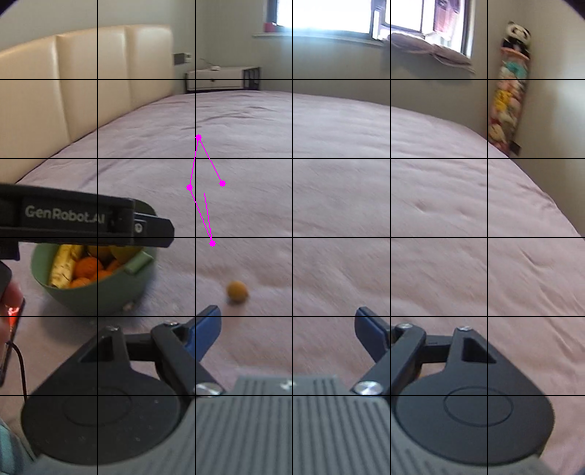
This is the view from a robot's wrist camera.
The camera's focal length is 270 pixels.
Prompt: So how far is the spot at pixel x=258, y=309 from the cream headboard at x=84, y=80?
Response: Approx. 126.7 cm.

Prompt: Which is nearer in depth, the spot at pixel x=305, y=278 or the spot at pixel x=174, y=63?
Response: The spot at pixel x=305, y=278.

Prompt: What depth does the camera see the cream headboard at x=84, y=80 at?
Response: Approx. 78.3 cm.

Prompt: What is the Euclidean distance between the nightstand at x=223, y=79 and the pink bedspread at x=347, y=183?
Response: Approx. 167.1 cm.

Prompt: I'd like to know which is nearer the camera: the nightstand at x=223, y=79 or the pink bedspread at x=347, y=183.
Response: The pink bedspread.

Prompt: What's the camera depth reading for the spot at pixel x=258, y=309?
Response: Approx. 30.8 cm.

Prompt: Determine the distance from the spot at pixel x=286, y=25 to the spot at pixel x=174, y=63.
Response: Approx. 98.1 cm.

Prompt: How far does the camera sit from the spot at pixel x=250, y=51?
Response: Approx. 184.0 cm.

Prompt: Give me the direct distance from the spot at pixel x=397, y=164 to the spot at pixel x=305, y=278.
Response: Approx. 47.7 cm.

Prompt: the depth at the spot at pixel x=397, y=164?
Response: Approx. 65.3 cm.

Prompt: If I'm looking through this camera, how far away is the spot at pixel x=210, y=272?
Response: Approx. 35.0 cm.

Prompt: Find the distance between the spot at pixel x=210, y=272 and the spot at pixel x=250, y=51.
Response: Approx. 223.3 cm.

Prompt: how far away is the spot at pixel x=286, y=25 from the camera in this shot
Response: Approx. 174.5 cm.

